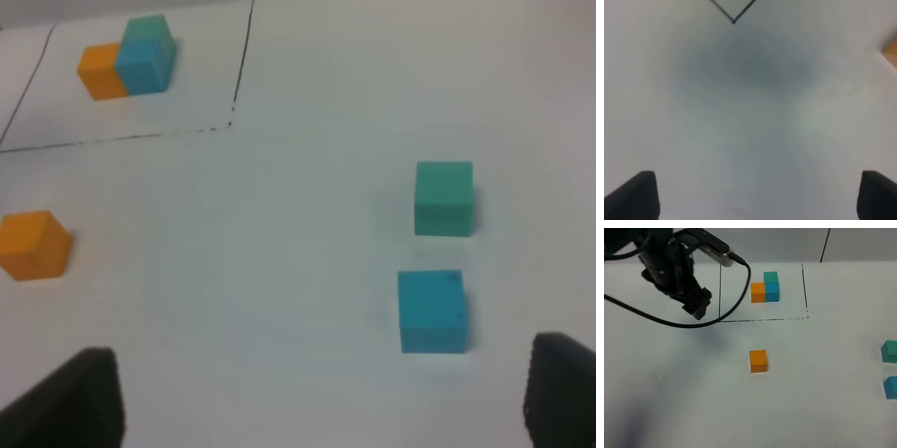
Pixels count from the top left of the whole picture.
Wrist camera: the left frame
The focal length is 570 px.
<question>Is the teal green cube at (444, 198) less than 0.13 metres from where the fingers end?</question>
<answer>no</answer>
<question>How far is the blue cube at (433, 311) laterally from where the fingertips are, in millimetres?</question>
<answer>right by 86 millimetres</answer>
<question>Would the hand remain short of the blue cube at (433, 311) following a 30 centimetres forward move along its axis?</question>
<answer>no</answer>
